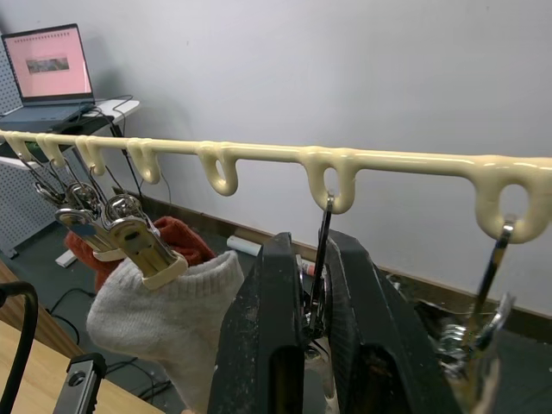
**Tell me the distance from the viewpoint to the hanging clip at column 321, row 260. Report lengths in mm. A rough figure will do. Answer in a sentence.**
The distance from the camera to the hanging clip at column 321, row 260 is 93 mm.

**I want to know how far the surface at column 313, row 152 is from the camera. Report lengths in mm. A rough figure will do. Answer in a sentence.**
The surface at column 313, row 152 is at a depth of 100 mm.

**Give me the depth of the surface at column 260, row 315. Report lengths in mm. A rough figure will do. Answer in a sentence.**
Relative to the camera, the surface at column 260, row 315 sits at a depth of 64 mm.

**What's the depth of the surface at column 315, row 297 in this frame (mm)? A rough figure will do. Answer in a sentence.**
The camera is separated from the surface at column 315, row 297 by 95 mm.

**How far are the surface at column 260, row 315 and the surface at column 315, row 297 from each other (mm)? A rough figure will do. Answer in a sentence.**
The distance of the surface at column 260, row 315 from the surface at column 315, row 297 is about 34 mm.

**closest to cam between the surface at column 508, row 183 and the surface at column 78, row 127? Answer in a sentence.**
Of the surface at column 508, row 183 and the surface at column 78, row 127, the camera is closer to the surface at column 508, row 183.

**Is the surface at column 387, row 290 in front of the surface at column 14, row 82, as seen from the camera?**
yes

